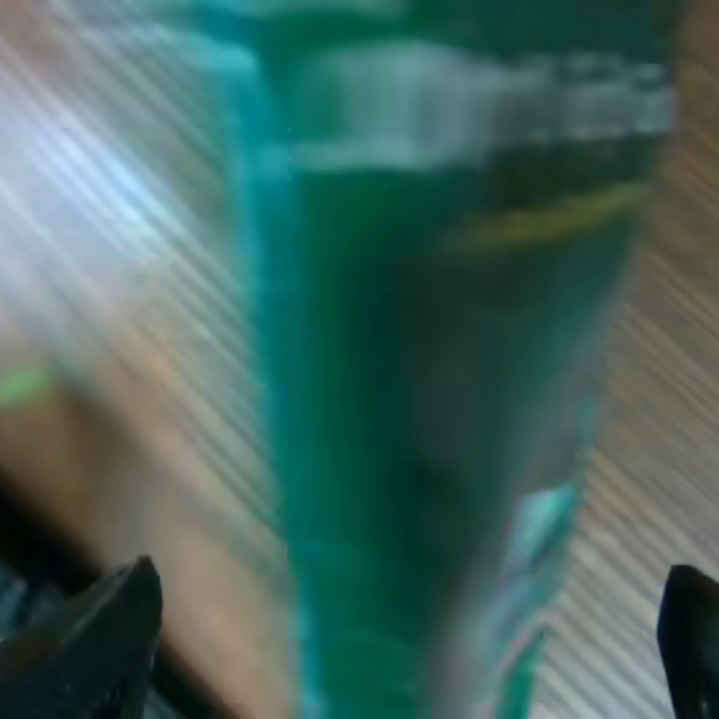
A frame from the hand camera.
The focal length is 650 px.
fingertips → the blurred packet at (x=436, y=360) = 91 millimeters
